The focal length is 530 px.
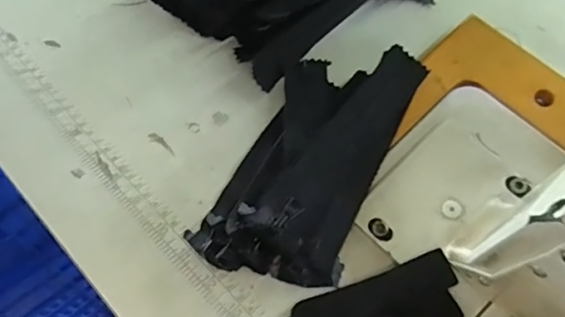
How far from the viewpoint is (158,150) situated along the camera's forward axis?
397 millimetres

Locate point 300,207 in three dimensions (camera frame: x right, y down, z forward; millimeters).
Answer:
(12, 32, 344)

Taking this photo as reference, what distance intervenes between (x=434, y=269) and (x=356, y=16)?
231 mm

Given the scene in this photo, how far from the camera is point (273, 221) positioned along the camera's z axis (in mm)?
334

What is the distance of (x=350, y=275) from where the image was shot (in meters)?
0.35

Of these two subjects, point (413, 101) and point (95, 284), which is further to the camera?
point (413, 101)

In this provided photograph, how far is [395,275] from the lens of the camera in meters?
0.34

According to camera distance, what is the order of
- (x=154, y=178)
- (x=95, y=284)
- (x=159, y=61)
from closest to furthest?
(x=95, y=284) < (x=154, y=178) < (x=159, y=61)

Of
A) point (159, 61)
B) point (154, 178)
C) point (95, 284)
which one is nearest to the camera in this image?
point (95, 284)

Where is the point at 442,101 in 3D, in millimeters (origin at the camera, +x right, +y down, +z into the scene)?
(116, -41, 388)

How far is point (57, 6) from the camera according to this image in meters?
0.46

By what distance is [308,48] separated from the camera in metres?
0.43

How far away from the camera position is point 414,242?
34.8cm

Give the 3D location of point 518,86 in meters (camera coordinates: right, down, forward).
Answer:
(0.174, -0.053, 0.394)

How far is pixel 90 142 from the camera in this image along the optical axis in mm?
399

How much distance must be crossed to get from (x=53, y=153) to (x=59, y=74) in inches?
3.06

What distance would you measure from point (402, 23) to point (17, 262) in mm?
583

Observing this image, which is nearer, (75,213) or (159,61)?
(75,213)

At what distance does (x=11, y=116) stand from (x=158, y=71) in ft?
0.38

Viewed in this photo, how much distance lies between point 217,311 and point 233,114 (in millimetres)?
149

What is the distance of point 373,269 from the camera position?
13.74 inches

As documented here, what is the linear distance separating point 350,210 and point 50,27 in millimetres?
293

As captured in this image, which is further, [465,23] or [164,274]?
[465,23]
